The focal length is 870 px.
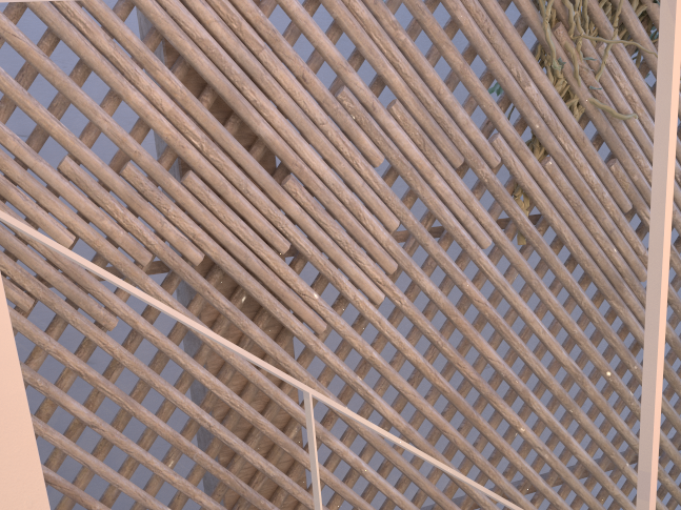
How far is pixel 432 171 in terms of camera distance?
239cm

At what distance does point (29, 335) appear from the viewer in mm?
1841

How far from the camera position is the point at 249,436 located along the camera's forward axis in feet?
7.12

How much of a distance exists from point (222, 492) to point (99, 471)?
1.15 feet

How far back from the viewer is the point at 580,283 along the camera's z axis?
2.76 metres

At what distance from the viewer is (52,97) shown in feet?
11.3

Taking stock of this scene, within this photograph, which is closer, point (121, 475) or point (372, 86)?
point (121, 475)

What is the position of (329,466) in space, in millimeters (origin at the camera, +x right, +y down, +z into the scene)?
(-20, 534, 2286)

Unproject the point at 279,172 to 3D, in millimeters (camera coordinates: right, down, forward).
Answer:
(-146, -177, 2238)

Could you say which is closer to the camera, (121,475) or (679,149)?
(121,475)

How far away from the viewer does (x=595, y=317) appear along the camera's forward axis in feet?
8.88

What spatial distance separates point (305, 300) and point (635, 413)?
1.25m

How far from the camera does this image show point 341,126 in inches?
89.3

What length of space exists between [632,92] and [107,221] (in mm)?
1537

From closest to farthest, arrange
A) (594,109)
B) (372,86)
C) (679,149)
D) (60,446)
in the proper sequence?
(60,446) < (372,86) < (594,109) < (679,149)

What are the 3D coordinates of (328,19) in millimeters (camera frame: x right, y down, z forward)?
(-59, -841, 3910)

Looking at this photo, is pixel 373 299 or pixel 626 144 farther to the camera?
pixel 626 144

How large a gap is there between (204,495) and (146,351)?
159 cm

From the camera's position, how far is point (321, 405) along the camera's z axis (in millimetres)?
3867

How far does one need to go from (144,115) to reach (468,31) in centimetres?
87

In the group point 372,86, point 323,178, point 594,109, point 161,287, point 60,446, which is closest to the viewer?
point 60,446

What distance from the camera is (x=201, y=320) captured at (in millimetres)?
2144

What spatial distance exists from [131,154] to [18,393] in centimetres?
153
